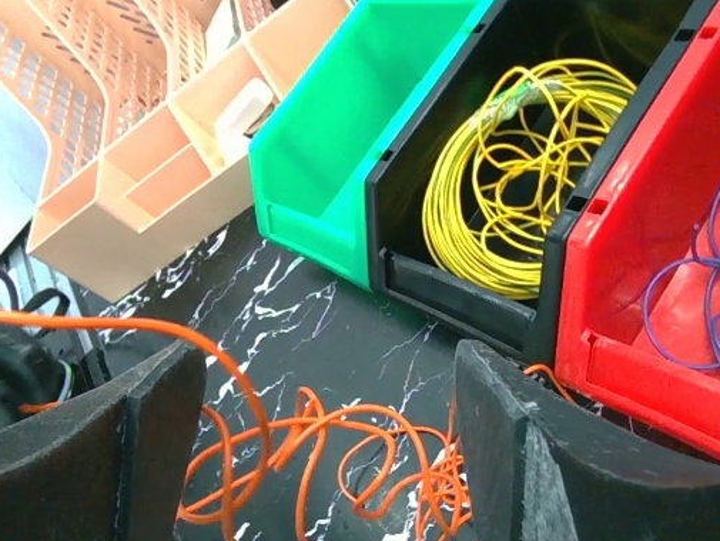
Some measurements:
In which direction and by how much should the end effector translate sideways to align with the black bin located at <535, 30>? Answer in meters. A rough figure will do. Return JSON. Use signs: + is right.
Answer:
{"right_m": 0.11}
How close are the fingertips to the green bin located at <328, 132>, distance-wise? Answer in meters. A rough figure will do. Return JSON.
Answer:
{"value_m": 0.31}
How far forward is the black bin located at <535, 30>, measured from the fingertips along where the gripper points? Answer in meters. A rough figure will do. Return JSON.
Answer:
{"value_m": 0.24}
